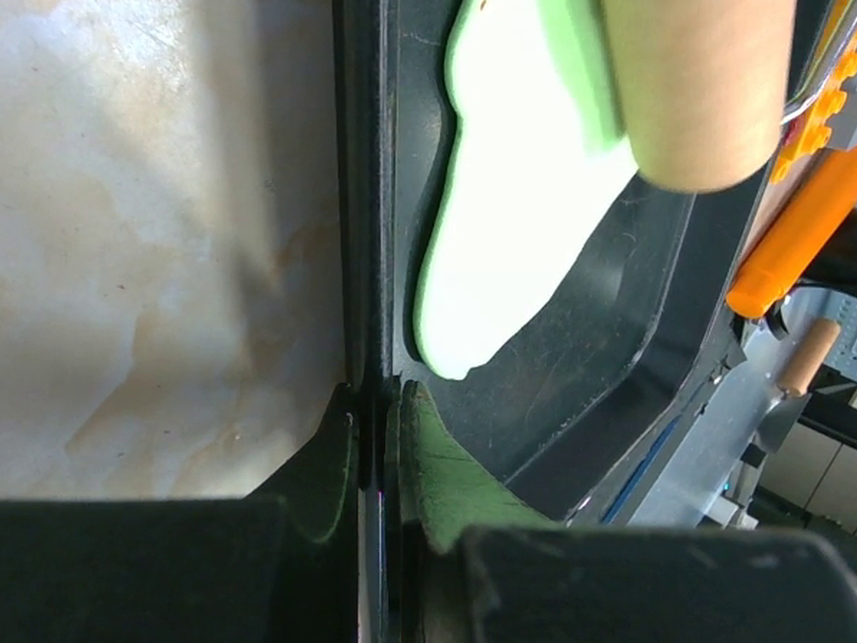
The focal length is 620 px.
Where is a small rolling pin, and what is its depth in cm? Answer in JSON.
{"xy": [808, 356], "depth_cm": 77.3}
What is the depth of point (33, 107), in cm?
8.3
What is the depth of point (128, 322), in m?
0.11
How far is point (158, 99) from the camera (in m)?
0.10
